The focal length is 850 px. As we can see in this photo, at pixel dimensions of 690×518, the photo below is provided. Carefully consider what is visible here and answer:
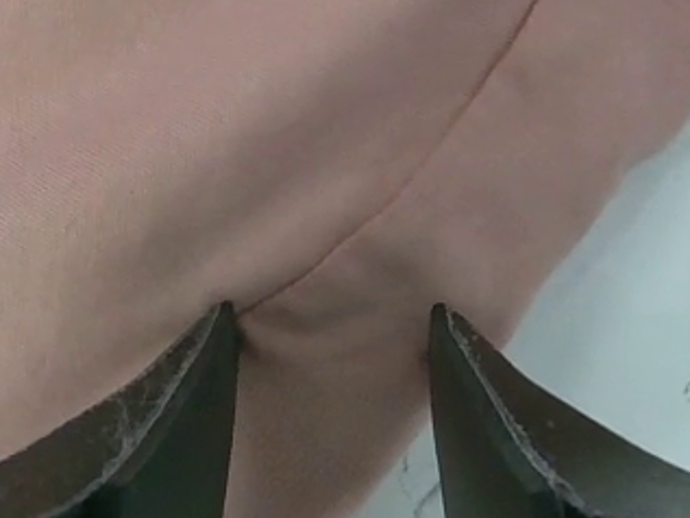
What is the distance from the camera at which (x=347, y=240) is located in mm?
150

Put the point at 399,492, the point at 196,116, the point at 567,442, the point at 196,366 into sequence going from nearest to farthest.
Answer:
the point at 567,442 → the point at 196,366 → the point at 196,116 → the point at 399,492

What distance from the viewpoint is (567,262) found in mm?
164

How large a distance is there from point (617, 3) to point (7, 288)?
0.386ft

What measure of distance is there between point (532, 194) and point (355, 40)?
0.138ft

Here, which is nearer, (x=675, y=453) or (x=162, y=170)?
(x=162, y=170)

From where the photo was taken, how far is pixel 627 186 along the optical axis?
16.4 centimetres

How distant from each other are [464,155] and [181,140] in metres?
0.049

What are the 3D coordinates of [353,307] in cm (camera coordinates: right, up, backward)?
(0.2, -0.9, -15.2)

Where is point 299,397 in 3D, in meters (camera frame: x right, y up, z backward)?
(-0.008, -0.025, -0.155)

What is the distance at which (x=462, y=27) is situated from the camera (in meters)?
0.144

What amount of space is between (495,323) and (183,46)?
0.074 m

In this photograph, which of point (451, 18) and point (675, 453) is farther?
point (675, 453)

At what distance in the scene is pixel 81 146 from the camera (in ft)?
0.473

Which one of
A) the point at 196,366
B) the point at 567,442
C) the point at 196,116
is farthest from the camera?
the point at 196,116

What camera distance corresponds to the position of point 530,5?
0.485 feet

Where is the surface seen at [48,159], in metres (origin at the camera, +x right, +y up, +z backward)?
(-0.051, 0.017, -0.145)

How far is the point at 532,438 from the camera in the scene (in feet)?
0.296

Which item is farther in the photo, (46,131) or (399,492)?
(399,492)

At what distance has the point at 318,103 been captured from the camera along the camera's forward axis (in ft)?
0.465

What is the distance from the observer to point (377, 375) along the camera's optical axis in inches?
6.12

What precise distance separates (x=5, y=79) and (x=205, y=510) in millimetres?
82

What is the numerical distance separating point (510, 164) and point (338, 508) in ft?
0.228
